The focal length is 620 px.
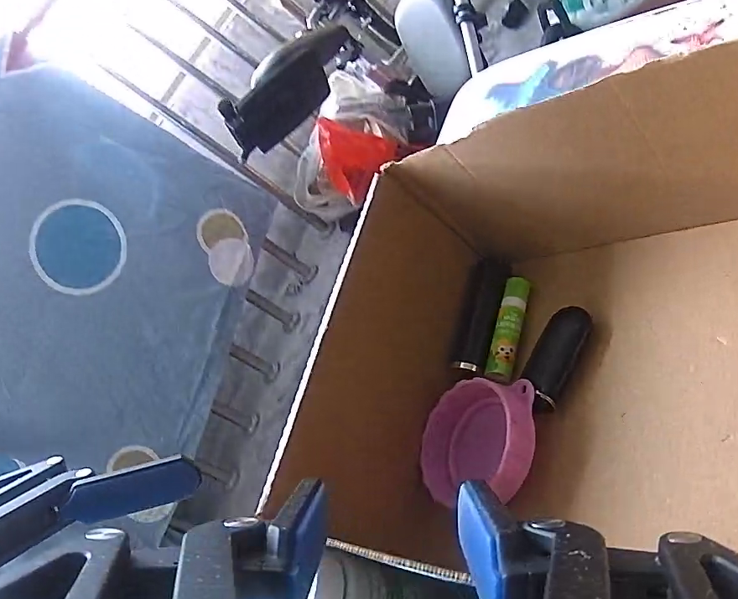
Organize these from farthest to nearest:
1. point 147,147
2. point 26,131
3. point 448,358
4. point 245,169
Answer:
point 245,169 → point 147,147 → point 26,131 → point 448,358

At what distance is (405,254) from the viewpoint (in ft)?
1.239

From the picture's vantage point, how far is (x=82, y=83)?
1332 millimetres

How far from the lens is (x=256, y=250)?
1.596 meters

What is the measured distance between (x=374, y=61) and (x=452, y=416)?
4.337ft

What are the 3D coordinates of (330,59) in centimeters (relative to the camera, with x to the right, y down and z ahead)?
(-7.7, -47.5, 117.9)

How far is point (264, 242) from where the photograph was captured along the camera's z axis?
1.631m

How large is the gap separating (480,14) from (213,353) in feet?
3.170

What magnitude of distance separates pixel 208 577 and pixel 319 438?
0.251 meters

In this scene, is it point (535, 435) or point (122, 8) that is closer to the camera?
point (535, 435)

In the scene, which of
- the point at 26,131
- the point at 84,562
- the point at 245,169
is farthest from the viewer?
the point at 245,169

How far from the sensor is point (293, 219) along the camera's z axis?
5.697 feet

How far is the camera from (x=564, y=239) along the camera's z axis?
0.378 metres

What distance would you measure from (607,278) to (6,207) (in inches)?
49.76

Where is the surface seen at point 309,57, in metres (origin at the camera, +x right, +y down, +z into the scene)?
(-0.113, -0.458, 1.122)

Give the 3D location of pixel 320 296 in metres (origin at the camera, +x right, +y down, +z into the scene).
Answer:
(-0.125, -0.010, 1.632)

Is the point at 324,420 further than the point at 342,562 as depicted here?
Yes

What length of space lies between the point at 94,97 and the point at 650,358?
1411 mm

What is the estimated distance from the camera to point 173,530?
1353 mm

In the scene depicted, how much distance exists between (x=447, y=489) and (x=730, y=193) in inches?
9.20

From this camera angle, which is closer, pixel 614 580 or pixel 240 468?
pixel 614 580

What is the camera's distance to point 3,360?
3.779 feet

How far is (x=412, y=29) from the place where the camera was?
42.68 inches
